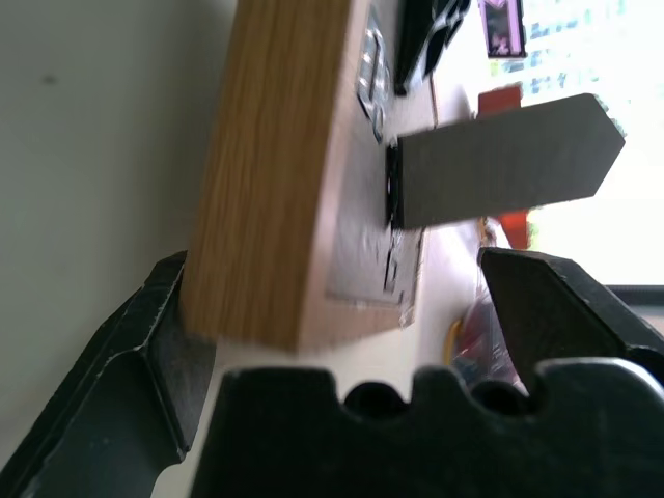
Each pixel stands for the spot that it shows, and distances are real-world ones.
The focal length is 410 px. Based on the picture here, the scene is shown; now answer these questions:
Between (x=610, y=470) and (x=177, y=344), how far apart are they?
60 millimetres

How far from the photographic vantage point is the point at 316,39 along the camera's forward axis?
0.232 ft

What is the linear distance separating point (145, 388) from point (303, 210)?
0.121 feet

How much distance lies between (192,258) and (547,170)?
0.12 metres

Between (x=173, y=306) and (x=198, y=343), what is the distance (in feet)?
0.03

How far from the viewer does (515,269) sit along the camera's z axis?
0.269 feet

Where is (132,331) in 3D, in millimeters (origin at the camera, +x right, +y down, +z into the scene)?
(-30, 13, 62)

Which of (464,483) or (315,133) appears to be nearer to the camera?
(464,483)

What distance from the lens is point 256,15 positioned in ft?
0.24

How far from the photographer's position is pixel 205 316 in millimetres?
70

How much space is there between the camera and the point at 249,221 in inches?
2.72

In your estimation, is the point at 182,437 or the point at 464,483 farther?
the point at 182,437

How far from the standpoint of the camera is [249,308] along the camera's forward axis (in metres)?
0.07

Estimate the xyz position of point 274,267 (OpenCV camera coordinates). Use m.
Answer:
(-0.009, 0.003, 0.068)

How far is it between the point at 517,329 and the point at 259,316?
0.05 m

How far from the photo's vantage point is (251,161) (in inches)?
2.77

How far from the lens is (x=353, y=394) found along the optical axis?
0.181 feet

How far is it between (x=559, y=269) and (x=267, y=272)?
0.05 metres

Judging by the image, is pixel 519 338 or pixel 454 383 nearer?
pixel 454 383

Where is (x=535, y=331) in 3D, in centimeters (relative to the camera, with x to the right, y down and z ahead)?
(3.9, 1.6, 7.7)

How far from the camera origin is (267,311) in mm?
68
